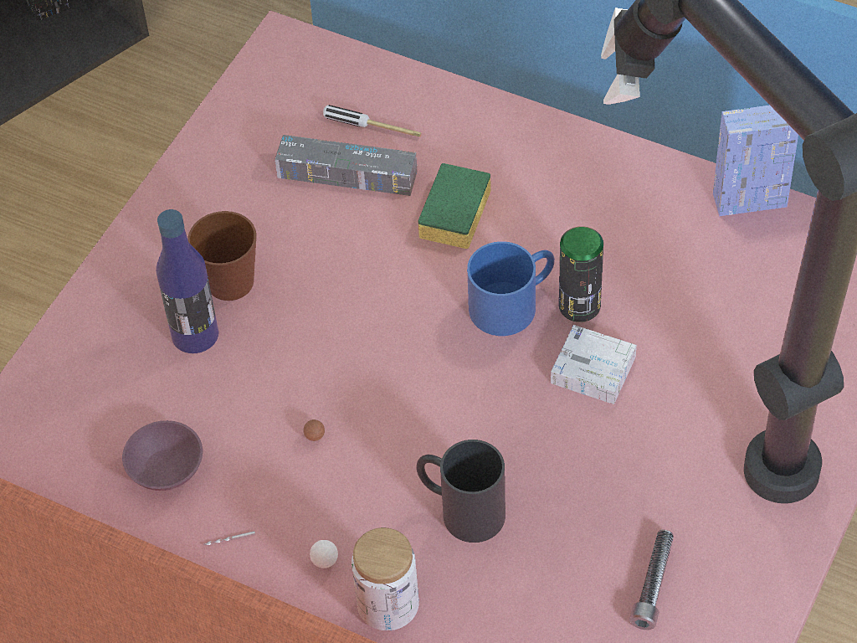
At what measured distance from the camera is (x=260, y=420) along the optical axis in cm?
256.5

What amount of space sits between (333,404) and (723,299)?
51.2 cm

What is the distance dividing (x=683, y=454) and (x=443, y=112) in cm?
62.7

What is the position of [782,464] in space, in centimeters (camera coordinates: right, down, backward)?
(41.2, 16.6, -243.0)

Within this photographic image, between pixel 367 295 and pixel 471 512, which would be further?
pixel 367 295

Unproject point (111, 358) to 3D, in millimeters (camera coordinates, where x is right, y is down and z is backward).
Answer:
(-398, 47, -2629)

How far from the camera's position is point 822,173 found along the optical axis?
199.3 centimetres

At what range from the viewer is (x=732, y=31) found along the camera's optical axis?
7.054 feet

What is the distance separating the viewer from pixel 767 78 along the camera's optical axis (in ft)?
6.849

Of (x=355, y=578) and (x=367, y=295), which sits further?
(x=367, y=295)

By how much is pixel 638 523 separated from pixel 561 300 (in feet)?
1.046

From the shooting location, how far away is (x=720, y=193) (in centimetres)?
270.0

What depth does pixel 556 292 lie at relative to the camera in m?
2.664

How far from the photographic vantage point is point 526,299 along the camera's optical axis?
2586 millimetres

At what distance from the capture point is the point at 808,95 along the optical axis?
80.17 inches

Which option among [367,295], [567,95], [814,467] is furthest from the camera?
[567,95]

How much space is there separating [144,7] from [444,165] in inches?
57.48

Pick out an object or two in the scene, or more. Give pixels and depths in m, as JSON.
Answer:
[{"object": "bottle", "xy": [185, 288], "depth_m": 2.521}, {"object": "jar", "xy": [385, 578], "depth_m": 2.292}]
